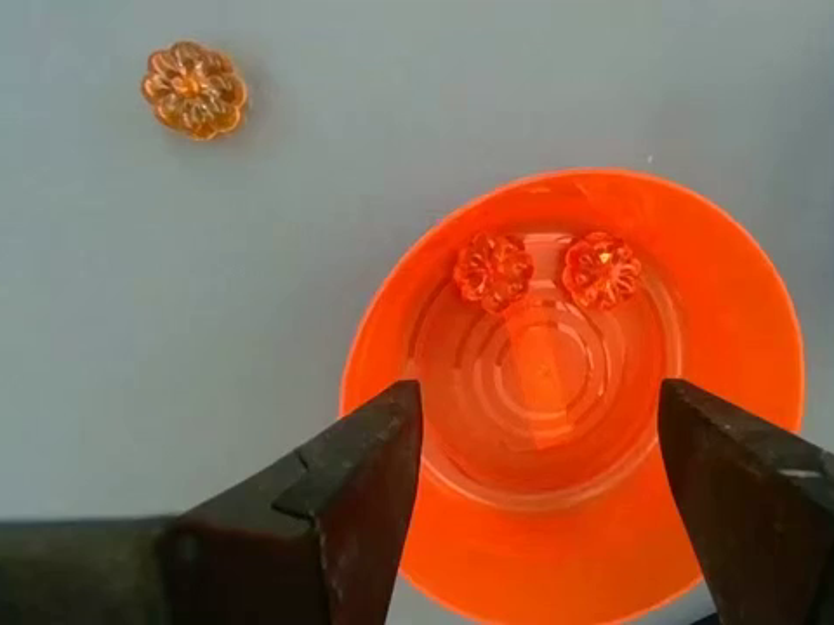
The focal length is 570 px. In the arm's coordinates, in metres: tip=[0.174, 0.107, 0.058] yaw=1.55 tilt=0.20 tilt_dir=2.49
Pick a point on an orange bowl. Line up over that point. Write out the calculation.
Orange bowl: pixel (574, 375)
Where the gripper would land: (497, 332)
Error right in the picture ≈ 0.024 m
Error up in the picture ≈ -0.015 m
Picture right, in the arm's axes = (cos(yaw), sin(yaw)) = (cos(1.55), sin(1.55)) = (0.021, 1.000)
Picture up, in the arm's axes = (-sin(yaw), cos(yaw)) = (-1.000, 0.021)
Move = error right × picture right + error up × picture up = 0.024 × (0.021, 1.000) + (-0.015) × (-1.000, 0.021) = (0.016, 0.024) m
New position = tip + move = (0.174, 0.107) + (0.016, 0.024) = (0.190, 0.131) m
Length of the move = √(0.016² + 0.024²) = 0.029 m
Lined up before moving (within 0.02 m)? 0.029 ≥ 0.02, so no
